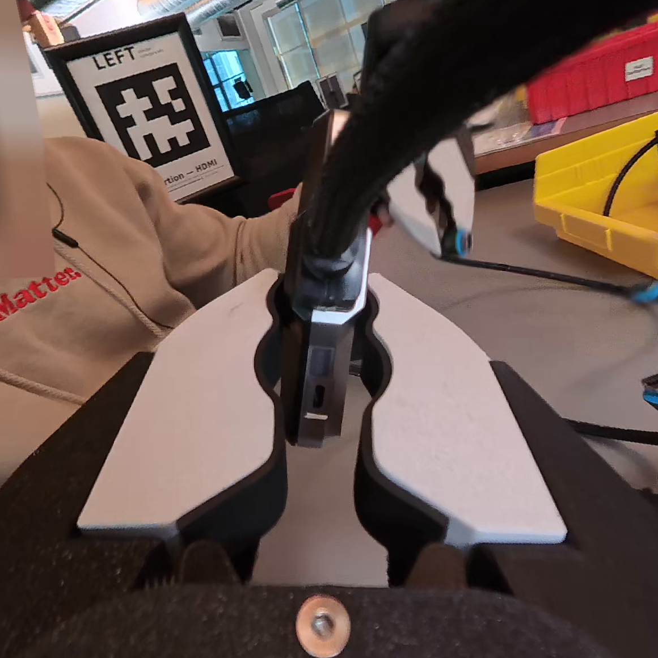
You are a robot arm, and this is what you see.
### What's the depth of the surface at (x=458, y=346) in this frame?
9.9 centimeters

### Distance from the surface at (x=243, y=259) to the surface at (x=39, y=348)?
22.1 centimeters

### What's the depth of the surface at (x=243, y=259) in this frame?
50.7 centimeters

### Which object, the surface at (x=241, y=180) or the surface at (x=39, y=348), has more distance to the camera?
The surface at (x=241, y=180)

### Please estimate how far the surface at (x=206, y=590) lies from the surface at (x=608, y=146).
62.2 centimeters

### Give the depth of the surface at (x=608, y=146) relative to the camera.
51.7 centimeters

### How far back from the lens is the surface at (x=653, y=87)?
81.1 centimeters

